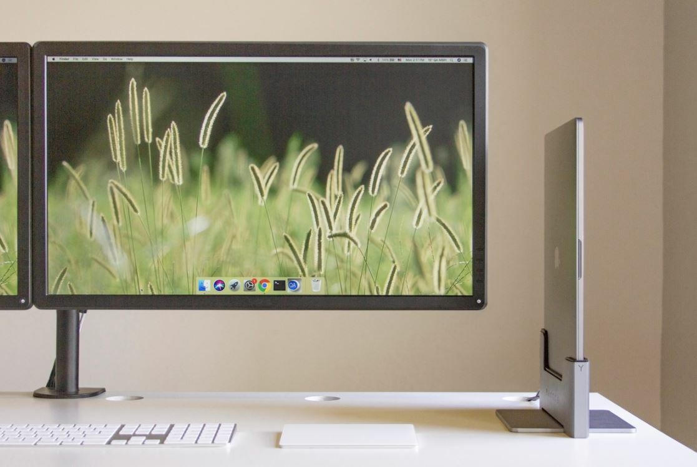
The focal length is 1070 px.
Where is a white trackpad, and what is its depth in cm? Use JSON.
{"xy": [347, 436], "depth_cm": 129.9}
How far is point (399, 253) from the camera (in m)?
1.472
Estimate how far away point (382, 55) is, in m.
1.476
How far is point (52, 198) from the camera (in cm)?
147.6
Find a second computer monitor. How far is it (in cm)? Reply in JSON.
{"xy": [261, 175], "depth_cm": 147.3}
